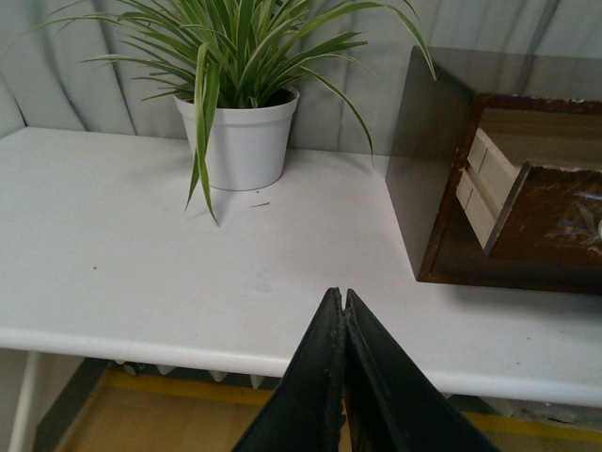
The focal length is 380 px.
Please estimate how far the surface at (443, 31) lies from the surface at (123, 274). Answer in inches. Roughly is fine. 22
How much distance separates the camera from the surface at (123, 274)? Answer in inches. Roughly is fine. 16
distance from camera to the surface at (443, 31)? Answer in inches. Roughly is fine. 22
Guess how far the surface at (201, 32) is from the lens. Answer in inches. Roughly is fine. 18
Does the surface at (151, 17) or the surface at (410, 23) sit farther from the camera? surface at (151, 17)
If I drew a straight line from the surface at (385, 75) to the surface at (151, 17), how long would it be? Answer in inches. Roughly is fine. 14
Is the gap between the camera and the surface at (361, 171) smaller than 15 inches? No
